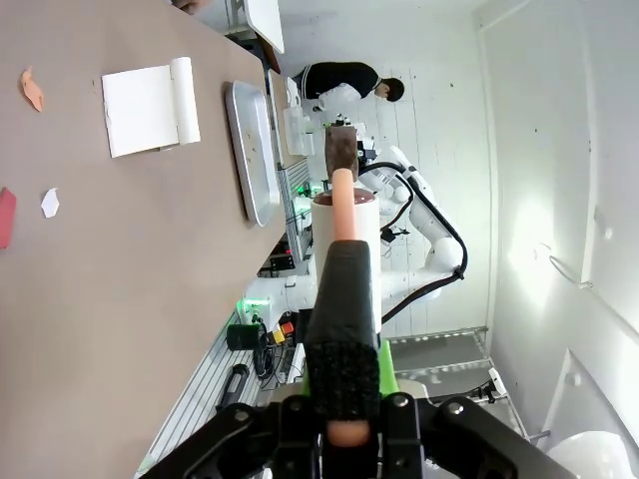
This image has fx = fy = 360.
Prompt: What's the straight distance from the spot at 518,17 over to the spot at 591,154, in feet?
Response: 4.7 ft

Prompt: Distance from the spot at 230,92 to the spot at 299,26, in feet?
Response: 10.8 ft

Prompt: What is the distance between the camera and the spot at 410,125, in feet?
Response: 11.7 ft

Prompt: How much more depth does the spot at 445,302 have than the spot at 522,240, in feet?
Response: 3.5 ft

